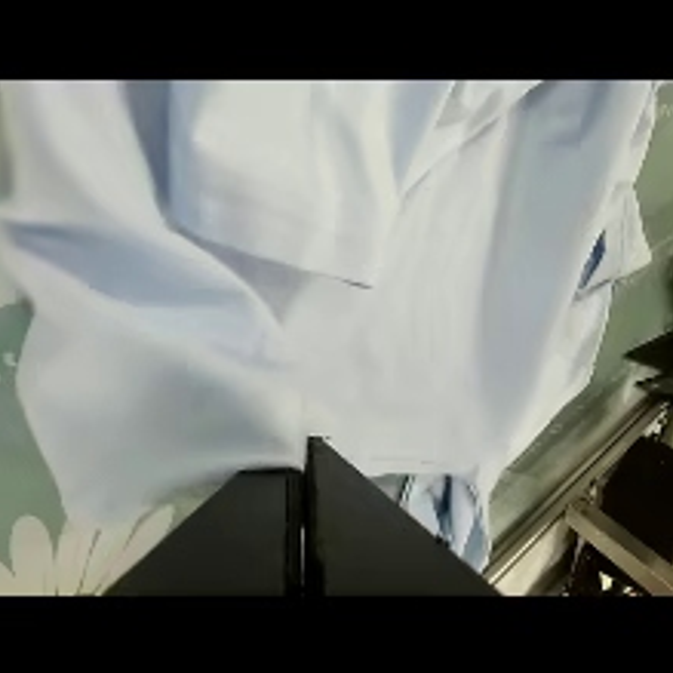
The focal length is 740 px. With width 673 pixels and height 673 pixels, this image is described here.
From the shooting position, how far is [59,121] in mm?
196

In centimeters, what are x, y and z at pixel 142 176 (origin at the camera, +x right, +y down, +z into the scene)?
(-5.9, -4.8, 22.2)

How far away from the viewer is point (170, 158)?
0.227 metres

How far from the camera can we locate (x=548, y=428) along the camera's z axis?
1.822 feet

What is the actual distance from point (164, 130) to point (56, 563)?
0.147 metres

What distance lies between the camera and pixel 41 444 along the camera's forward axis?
0.744 ft

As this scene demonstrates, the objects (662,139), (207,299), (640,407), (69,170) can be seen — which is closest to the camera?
(69,170)

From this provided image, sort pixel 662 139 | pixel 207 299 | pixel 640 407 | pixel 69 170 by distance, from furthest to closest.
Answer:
pixel 640 407 > pixel 662 139 > pixel 207 299 > pixel 69 170

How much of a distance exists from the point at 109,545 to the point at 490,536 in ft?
1.121

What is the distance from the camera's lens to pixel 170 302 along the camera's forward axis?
0.807 ft

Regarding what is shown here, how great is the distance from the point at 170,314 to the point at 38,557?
9.1 cm

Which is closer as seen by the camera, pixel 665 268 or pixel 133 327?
pixel 133 327

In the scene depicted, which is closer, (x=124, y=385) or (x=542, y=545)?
(x=124, y=385)

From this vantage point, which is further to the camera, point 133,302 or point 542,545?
point 542,545

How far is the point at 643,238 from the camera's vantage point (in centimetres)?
56.3

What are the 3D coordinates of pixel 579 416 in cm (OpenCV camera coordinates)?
(19.4, 6.4, 59.7)

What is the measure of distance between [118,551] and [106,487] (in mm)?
31

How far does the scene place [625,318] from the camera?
1.971 ft

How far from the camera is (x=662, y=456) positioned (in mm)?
667

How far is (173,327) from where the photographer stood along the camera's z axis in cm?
24.9

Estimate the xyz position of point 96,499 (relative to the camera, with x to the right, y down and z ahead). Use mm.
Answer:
(-81, 55, 247)

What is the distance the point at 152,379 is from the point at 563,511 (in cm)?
46.2

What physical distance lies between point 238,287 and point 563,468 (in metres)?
0.433
